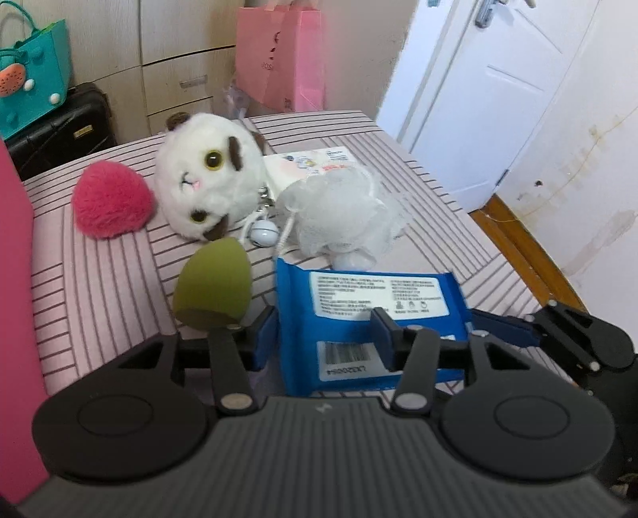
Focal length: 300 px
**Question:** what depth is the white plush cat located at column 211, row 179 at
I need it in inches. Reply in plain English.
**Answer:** Roughly 5.8 in.

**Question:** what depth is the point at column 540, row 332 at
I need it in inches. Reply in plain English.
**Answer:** Roughly 5.9 in.

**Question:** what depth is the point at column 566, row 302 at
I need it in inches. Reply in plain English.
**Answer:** Roughly 43.0 in.

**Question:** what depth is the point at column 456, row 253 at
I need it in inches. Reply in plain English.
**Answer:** Roughly 9.3 in.

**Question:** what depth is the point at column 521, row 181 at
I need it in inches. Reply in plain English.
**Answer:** Roughly 46.0 in.

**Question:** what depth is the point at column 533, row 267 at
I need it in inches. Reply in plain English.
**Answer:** Roughly 48.2 in.

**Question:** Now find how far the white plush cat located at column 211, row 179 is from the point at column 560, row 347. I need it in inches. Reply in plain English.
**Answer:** Looks like 9.1 in.

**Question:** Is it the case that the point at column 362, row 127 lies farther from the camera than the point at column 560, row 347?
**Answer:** Yep

